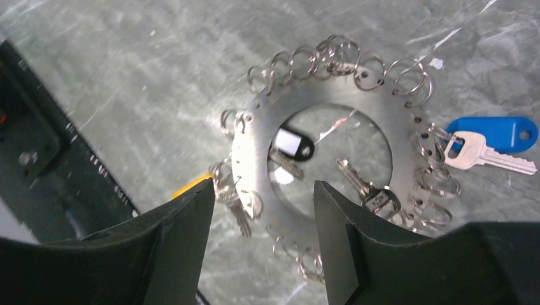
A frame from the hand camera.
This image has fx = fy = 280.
Operator: Imagine a barrier running down the left edge of the frame. Which would be nearer to it sideways, the silver key at (276, 155) or the blue-tagged key at (509, 131)?
Robot: the silver key
Operator: In image pixel coordinates, with x growing rightward, does the blue-tagged key at (509, 131) have a smaller x value than the silver key at (276, 155)?
Robot: no
